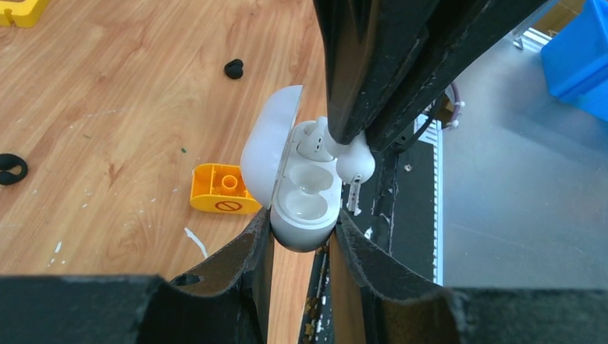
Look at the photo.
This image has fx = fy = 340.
(1) Estimate the real-world distance between the point at [270, 330] and the point at [498, 271].
A: 9.0 cm
B: 27.3 cm
C: 15.7 cm
Solution: B
(2) Give the depth of the point at [498, 271] relative to the camera.
A: 62.6 cm
B: 38.5 cm
Solution: B
(3) More than 10 cm between the camera and the point at [344, 58]?
A: No
B: Yes
Solution: A
(4) Quick one: depth of the point at [300, 309]?
A: 30.3 cm
B: 53.4 cm
Solution: A
(5) How much greater is the camera distance to the point at [486, 198] than to the point at [449, 281]?
A: 13.0 cm
B: 7.5 cm
C: 4.3 cm
Solution: B
(6) Say which is nearer to the lens: the point at [270, 330] or the point at [353, 229].
A: the point at [270, 330]
B: the point at [353, 229]
Solution: B
